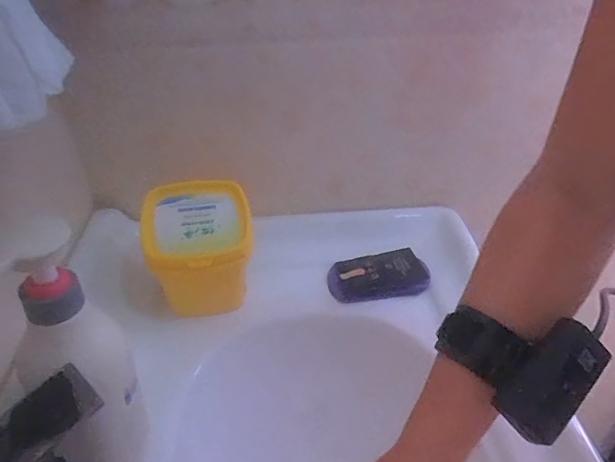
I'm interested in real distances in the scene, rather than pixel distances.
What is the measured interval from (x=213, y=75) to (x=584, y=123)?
385mm

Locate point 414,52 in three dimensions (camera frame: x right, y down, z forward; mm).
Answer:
(122, -204, 542)

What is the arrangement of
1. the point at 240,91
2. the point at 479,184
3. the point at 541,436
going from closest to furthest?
the point at 541,436 → the point at 240,91 → the point at 479,184

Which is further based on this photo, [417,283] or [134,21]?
[417,283]

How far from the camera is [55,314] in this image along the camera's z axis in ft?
1.006

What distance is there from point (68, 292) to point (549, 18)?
564 mm

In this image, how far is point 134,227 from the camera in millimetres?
635

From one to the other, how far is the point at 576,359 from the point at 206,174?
491 mm

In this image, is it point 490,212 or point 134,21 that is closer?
point 134,21

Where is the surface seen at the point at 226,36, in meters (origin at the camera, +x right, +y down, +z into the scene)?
(-0.087, -0.210, 0.512)

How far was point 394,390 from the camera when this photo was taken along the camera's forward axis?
1.705 feet

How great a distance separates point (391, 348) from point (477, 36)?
369 millimetres

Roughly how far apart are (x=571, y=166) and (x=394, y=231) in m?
0.358

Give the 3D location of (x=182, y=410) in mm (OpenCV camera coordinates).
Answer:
(-122, 176, 467)

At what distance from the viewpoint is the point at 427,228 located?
2.114 feet

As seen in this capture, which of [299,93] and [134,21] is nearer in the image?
[134,21]

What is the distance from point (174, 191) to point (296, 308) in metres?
0.198

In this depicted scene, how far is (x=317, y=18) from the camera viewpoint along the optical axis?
1.666ft

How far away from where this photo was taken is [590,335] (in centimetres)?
27.5

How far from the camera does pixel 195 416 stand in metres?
0.468

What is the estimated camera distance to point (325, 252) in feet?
2.074

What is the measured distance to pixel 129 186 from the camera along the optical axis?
0.614 metres

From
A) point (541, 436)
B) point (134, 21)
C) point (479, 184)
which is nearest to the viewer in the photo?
point (541, 436)
